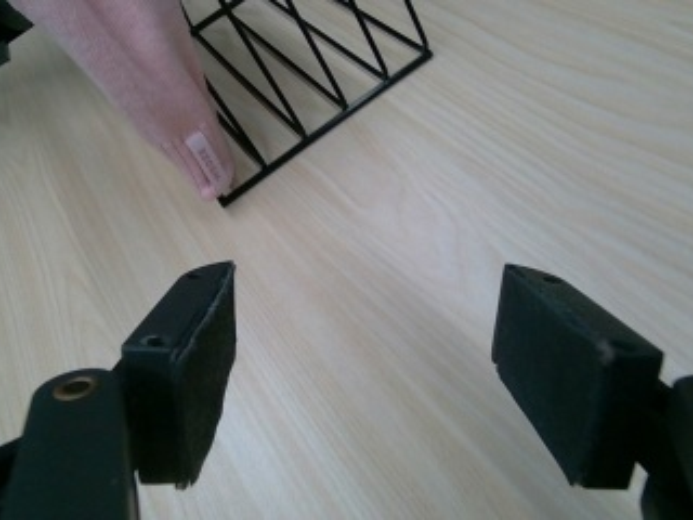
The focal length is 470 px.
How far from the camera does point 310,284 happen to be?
238 mm

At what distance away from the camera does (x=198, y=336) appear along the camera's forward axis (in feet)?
0.249

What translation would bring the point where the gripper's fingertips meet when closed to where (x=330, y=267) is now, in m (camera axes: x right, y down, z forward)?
(-0.011, -0.003, 0.127)

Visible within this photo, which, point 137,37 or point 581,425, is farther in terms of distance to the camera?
point 137,37

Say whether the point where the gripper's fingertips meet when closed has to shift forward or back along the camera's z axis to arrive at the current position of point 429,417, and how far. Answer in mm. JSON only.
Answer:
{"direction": "forward", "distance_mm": 81}

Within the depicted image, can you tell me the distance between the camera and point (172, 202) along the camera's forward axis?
0.293 metres

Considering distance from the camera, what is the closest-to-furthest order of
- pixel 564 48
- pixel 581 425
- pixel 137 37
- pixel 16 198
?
pixel 581 425 < pixel 137 37 < pixel 564 48 < pixel 16 198

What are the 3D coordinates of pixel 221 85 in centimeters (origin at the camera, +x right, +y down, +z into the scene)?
(-9.1, -12.8, 33.9)

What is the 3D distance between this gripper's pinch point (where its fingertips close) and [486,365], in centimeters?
10.8

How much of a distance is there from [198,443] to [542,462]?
5.72 inches

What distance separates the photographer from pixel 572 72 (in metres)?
0.264

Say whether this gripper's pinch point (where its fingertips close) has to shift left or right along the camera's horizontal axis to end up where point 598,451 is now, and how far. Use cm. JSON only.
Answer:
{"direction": "right", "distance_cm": 3.7}

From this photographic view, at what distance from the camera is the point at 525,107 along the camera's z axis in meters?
0.259

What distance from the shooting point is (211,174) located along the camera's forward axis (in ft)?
0.837

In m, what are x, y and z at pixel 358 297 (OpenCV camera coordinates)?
(0.005, 0.018, 0.227)

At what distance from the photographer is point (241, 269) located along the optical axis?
0.831ft

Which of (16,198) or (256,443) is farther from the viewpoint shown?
(16,198)

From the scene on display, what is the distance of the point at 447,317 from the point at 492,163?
88 mm

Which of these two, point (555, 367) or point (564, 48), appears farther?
point (564, 48)

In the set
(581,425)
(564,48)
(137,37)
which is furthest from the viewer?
(564,48)

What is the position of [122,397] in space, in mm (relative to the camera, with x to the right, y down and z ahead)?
(-31, 19, 64)

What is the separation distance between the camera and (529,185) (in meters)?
0.235

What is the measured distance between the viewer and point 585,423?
75 mm

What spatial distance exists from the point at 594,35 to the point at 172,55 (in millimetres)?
232

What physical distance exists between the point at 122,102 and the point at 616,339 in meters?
0.219

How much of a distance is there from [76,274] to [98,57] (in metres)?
0.143

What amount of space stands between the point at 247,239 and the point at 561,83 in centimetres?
19.2
